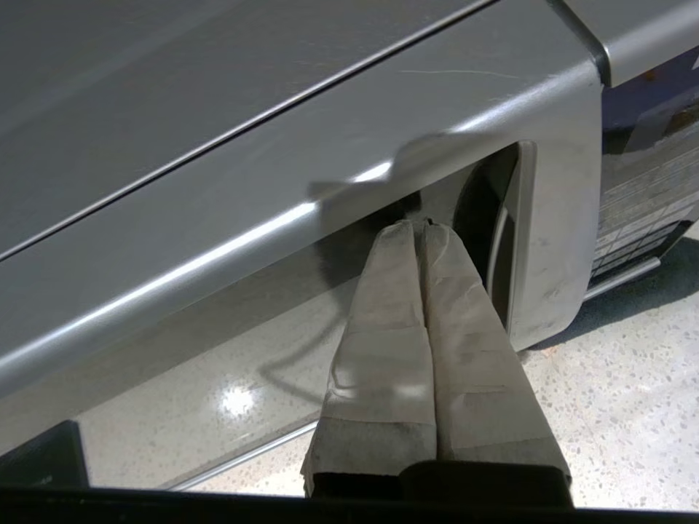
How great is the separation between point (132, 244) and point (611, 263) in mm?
249

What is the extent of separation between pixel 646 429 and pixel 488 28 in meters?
0.31

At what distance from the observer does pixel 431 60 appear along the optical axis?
0.10m

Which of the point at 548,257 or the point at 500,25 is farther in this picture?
the point at 548,257

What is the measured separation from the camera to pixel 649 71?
10.2cm

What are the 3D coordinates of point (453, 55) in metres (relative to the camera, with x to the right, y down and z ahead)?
(0.023, -0.046, 0.103)

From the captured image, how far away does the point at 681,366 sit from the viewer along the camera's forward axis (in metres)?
0.31

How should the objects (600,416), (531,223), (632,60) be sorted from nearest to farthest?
1. (632,60)
2. (531,223)
3. (600,416)

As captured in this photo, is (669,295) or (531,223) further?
(669,295)

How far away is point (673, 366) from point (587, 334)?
2.24 inches

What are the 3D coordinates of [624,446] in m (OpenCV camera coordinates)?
(0.183, 0.123, 0.300)

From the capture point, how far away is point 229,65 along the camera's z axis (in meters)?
0.11

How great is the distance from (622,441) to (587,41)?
0.30 meters

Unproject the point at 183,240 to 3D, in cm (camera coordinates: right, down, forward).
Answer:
(-3.5, -0.5, 10.0)

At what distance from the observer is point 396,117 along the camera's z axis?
3.96 inches

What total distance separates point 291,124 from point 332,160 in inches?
0.53

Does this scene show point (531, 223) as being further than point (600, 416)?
No

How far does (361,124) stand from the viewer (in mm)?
101

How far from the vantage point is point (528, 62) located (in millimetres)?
98

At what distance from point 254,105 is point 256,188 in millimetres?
19

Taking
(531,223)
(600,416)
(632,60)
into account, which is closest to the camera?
(632,60)

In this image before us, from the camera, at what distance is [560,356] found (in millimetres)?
331

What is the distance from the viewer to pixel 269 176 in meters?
0.10
